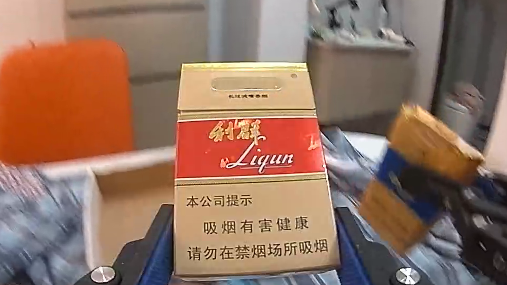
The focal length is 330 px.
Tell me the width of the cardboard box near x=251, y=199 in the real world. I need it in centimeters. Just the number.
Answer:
5.5
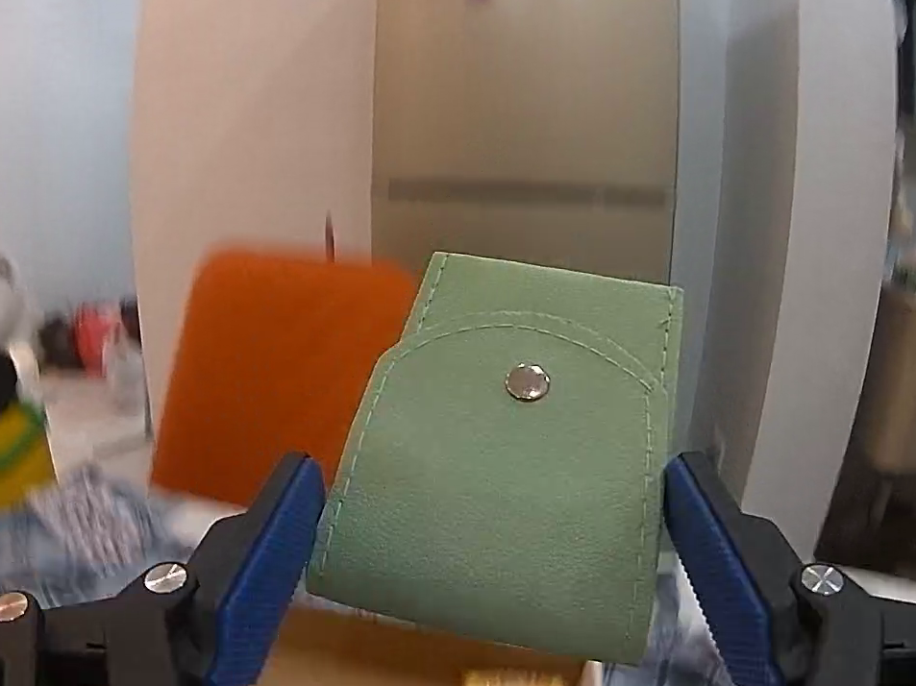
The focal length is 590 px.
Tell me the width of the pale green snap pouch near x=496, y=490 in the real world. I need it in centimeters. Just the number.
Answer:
6.6
